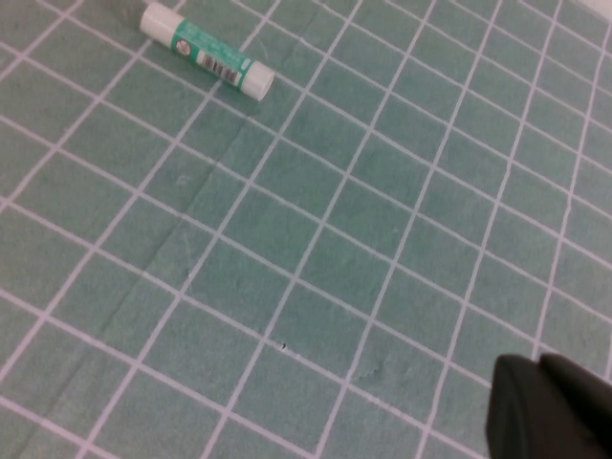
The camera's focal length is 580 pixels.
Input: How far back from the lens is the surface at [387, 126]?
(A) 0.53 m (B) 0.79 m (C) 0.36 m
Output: (C) 0.36 m
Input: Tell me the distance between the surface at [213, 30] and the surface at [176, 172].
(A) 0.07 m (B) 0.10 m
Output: (B) 0.10 m
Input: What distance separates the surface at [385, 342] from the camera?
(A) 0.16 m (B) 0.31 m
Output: (B) 0.31 m
